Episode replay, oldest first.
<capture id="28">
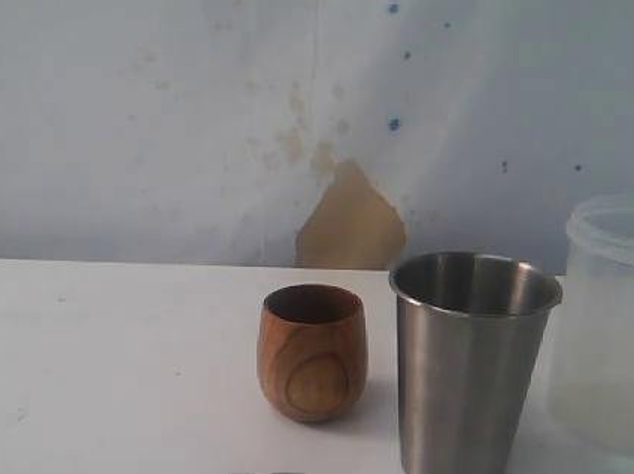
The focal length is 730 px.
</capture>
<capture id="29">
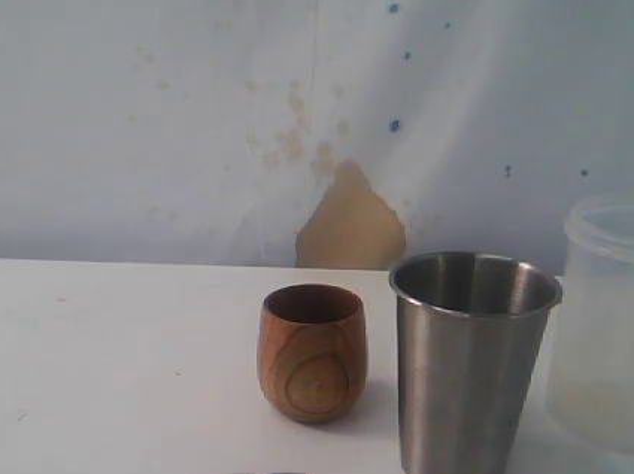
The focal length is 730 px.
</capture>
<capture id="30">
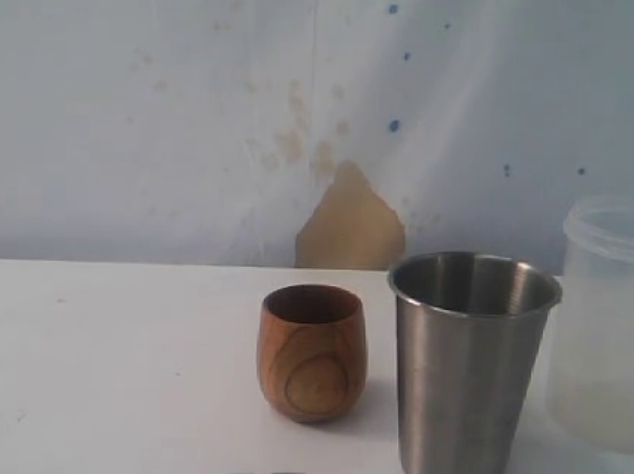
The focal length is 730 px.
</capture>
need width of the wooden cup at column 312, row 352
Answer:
7.1 centimetres.
